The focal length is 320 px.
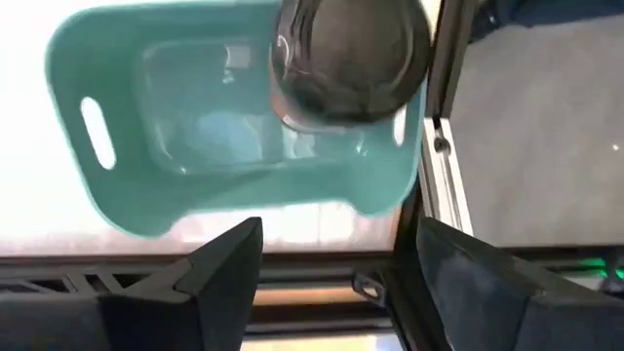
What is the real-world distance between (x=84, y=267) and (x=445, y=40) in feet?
0.948

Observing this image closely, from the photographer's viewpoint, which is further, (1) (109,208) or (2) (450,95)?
(2) (450,95)

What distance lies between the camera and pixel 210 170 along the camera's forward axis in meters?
0.210

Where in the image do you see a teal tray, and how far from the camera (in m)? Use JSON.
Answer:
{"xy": [127, 146], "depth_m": 0.171}

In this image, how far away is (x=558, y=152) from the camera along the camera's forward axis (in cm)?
78.7

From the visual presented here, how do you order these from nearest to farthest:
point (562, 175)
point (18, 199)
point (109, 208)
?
point (109, 208), point (18, 199), point (562, 175)

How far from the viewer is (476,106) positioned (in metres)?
0.699

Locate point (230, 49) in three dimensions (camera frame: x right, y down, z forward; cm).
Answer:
(-4.8, -7.5, 18.2)

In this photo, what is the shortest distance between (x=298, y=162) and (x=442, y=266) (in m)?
0.139

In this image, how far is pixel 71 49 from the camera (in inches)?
4.90

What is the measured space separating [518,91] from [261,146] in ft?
2.353

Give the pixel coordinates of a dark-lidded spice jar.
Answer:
(346,58)

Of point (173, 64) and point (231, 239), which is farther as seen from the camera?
point (173, 64)

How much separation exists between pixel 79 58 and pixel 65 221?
142 mm

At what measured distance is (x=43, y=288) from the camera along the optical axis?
0.204 metres

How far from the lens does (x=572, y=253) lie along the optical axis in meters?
0.285

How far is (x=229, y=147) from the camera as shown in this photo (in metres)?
0.207

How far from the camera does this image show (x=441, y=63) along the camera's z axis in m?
0.203

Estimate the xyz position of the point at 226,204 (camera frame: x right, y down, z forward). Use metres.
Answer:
(-0.052, 0.015, 0.188)
